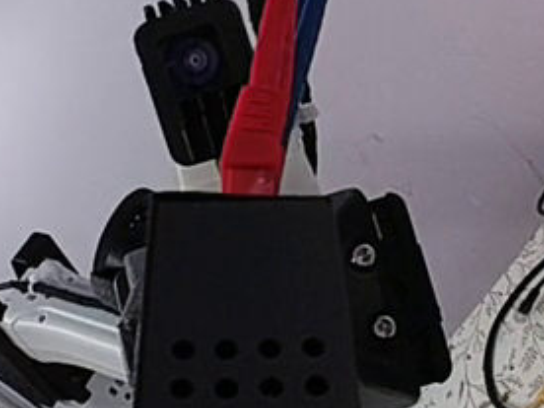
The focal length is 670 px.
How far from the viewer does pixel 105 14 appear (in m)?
0.731

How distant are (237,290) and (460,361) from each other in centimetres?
66.9

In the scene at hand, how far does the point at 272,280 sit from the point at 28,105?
749 millimetres

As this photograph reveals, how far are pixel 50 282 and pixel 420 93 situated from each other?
0.477m

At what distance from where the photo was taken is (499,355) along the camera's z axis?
0.634 meters

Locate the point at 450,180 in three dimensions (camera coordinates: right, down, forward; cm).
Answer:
(20.9, -2.5, 76.9)

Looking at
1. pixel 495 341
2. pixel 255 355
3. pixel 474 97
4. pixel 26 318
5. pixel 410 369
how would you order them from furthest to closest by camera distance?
pixel 474 97, pixel 495 341, pixel 26 318, pixel 410 369, pixel 255 355

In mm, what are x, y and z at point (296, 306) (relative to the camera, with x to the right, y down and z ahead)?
(3, 13, 82)

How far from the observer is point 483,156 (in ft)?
2.495

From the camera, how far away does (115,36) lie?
28.98 inches

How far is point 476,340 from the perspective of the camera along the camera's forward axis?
703 mm

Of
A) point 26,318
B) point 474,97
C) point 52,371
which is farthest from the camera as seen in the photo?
point 474,97

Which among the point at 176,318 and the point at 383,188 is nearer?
the point at 176,318

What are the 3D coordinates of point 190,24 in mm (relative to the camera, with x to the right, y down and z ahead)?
(-26, -58, 211)

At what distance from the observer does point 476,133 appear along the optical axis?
2.472ft

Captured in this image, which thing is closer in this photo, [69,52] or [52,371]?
[52,371]

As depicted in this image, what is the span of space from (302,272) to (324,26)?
67.7 centimetres

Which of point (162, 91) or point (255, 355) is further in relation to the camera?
point (162, 91)

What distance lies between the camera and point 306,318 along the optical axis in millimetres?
81

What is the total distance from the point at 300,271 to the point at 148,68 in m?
0.144

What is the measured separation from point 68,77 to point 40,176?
0.127m

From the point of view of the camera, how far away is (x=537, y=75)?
0.733m

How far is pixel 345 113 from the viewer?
753 mm
